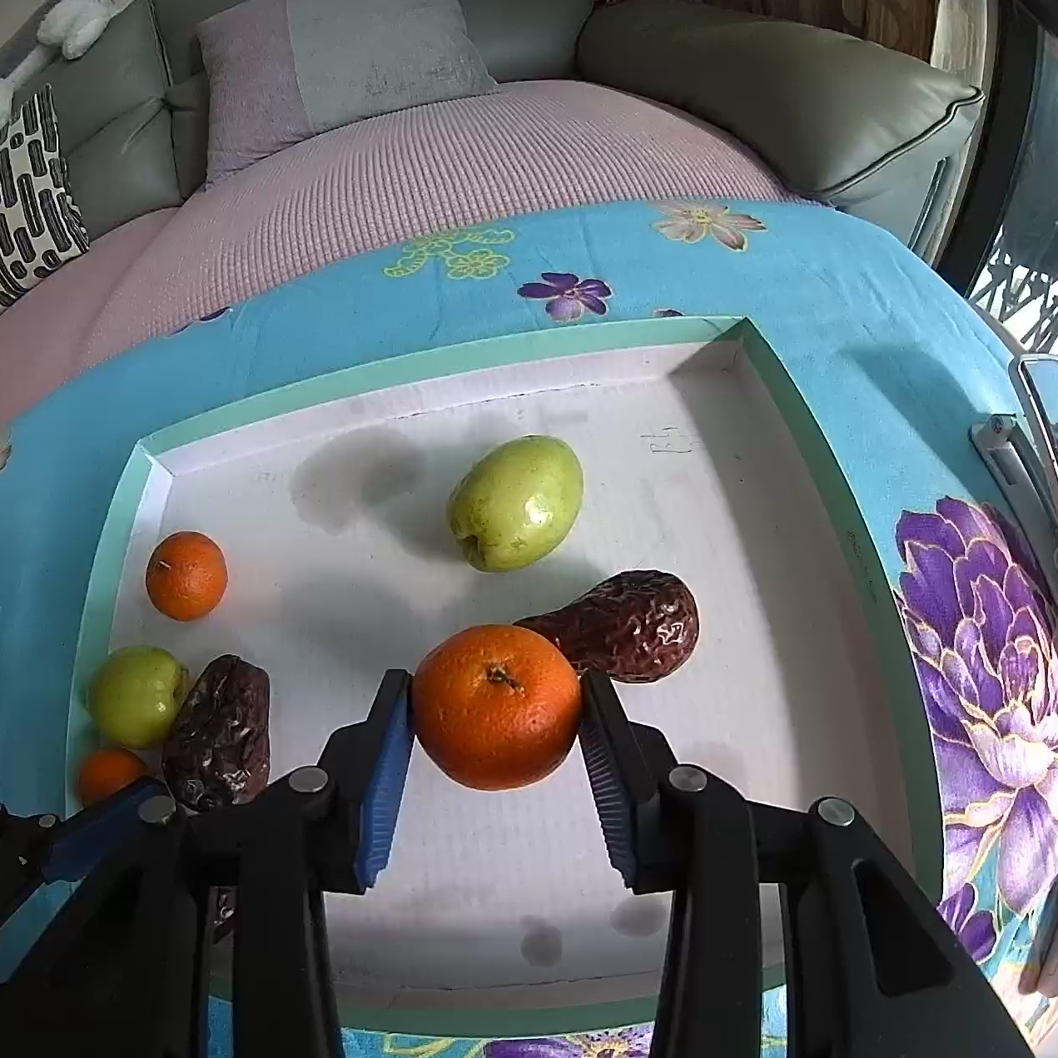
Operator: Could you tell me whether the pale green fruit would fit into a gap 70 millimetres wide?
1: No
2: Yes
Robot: 2
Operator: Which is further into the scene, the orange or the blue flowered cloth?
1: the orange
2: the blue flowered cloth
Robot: 2
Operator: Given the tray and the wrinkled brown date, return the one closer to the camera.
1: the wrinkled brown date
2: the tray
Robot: 1
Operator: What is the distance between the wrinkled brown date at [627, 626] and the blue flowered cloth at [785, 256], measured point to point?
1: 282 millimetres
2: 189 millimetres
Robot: 1
